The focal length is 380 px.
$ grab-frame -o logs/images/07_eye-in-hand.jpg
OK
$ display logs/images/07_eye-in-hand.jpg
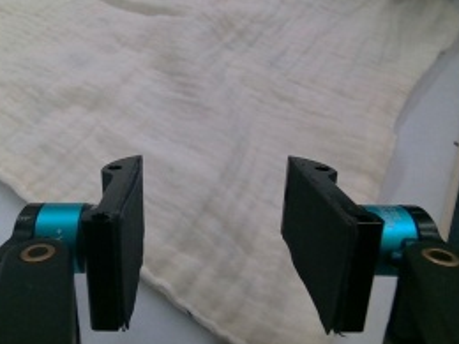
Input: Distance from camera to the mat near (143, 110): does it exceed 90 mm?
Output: Yes.
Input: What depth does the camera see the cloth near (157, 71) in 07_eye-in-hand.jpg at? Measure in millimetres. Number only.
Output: 210
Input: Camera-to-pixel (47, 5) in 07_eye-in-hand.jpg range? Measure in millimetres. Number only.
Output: 232
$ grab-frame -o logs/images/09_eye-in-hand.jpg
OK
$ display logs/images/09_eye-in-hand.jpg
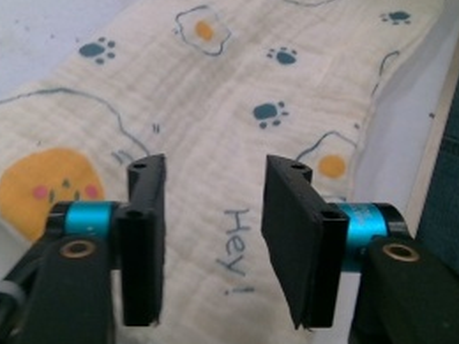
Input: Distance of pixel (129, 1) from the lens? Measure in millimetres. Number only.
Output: 227
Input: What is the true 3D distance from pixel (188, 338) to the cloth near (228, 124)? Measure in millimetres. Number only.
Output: 94
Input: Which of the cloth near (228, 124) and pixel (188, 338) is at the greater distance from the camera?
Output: cloth near (228, 124)
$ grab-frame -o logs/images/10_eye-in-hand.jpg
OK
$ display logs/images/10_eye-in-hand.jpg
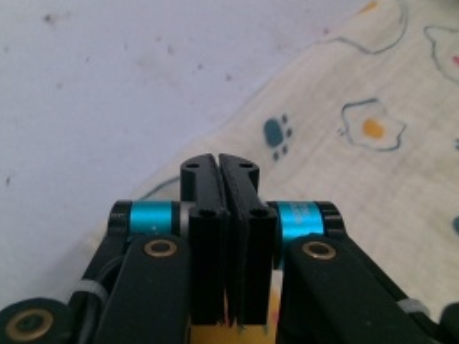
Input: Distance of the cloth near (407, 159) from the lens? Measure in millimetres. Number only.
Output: 180
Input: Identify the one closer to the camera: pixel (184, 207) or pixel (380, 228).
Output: pixel (184, 207)
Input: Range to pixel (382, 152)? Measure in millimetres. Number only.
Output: 179
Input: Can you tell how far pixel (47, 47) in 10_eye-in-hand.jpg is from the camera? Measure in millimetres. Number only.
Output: 160
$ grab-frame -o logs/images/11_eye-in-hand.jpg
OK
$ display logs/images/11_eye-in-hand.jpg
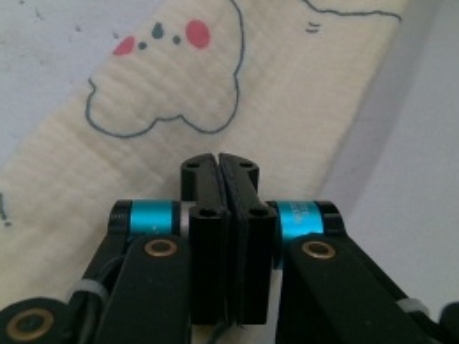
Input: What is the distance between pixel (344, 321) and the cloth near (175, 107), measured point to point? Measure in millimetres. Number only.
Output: 74
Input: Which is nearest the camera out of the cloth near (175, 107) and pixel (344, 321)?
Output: pixel (344, 321)
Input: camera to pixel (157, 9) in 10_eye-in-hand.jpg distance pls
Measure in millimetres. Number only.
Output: 194
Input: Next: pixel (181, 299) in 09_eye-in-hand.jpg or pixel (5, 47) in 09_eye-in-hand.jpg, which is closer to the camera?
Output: pixel (181, 299) in 09_eye-in-hand.jpg
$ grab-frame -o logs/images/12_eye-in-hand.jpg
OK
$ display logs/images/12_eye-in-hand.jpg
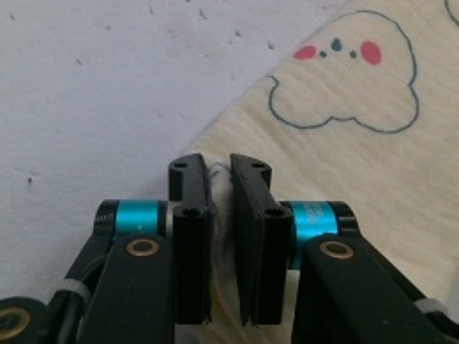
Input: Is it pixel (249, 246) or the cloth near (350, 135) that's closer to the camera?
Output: pixel (249, 246)
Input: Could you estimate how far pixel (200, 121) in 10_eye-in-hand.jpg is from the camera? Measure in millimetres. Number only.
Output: 161
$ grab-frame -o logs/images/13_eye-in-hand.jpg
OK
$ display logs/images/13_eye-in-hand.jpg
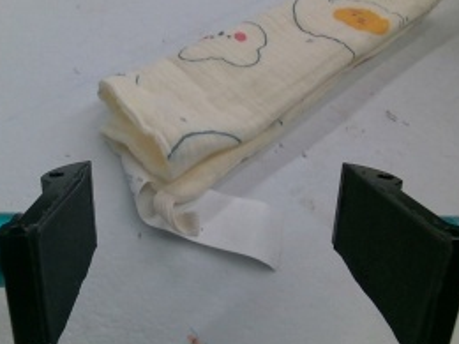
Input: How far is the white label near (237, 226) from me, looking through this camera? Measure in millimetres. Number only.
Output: 185
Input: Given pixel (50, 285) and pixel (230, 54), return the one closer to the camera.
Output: pixel (50, 285)
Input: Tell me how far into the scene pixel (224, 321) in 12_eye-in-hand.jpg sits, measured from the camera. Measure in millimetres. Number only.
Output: 87
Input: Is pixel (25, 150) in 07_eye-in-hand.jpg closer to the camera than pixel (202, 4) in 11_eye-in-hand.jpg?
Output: No.
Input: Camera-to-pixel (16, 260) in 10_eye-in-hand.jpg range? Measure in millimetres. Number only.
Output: 111
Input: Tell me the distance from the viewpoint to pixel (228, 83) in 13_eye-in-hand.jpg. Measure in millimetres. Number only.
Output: 209
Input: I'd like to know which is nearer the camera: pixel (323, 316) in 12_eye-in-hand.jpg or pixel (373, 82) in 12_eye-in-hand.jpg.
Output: pixel (323, 316) in 12_eye-in-hand.jpg
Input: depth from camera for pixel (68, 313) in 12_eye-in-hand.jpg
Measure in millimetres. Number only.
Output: 58
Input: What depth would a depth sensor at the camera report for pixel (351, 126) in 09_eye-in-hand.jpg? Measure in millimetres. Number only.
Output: 171
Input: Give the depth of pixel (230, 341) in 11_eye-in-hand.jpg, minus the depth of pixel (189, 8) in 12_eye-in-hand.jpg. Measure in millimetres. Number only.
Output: -68
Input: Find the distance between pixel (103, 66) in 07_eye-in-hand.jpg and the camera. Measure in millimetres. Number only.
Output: 206
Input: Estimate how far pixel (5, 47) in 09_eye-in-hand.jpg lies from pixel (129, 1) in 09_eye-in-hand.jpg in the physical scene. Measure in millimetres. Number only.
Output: 79
